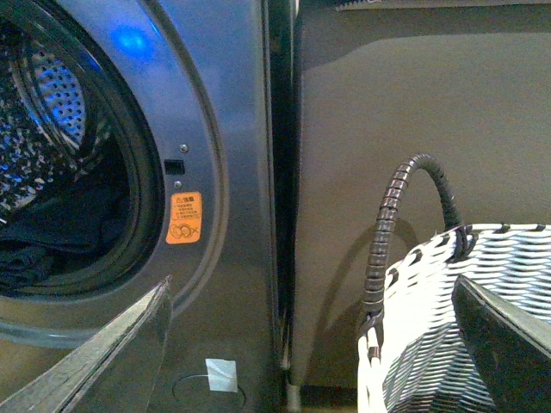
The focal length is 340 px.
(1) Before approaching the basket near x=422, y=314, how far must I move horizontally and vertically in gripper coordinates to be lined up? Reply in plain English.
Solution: To center the basket near x=422, y=314 on the tool axis, the gripper moves 0.128 meters right and 0.172 meters down.
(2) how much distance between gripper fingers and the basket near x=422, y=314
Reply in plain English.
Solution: From the end effector fingertips to the basket near x=422, y=314 it is 0.262 meters.
